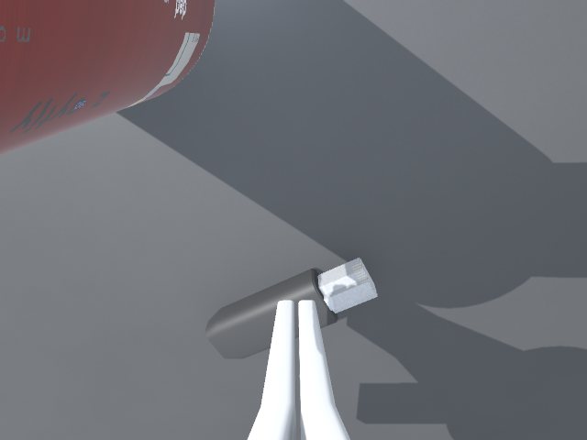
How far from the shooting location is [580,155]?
0.10 metres

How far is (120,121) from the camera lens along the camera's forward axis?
0.10m

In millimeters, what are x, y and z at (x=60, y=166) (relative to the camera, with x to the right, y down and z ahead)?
(-68, -16, 104)

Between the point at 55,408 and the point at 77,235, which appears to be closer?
the point at 77,235

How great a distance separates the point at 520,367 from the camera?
136 mm

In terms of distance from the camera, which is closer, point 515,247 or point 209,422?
point 515,247

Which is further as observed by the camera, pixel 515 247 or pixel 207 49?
pixel 515 247

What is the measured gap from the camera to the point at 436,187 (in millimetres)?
105

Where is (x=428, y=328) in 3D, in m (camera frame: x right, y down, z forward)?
(0.049, 0.039, 0.129)

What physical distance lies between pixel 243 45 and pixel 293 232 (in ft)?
0.18

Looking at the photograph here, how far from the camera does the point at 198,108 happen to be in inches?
3.78

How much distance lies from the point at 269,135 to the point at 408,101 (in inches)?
1.50

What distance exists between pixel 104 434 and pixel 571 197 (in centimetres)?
20.4

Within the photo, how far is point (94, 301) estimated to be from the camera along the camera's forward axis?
0.413 ft

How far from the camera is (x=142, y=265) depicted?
0.12 metres

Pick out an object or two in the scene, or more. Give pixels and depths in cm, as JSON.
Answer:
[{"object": "plug", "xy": [257, 310], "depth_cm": 11.3}]

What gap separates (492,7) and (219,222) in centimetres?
9.1

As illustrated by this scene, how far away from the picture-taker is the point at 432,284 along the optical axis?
0.12 m
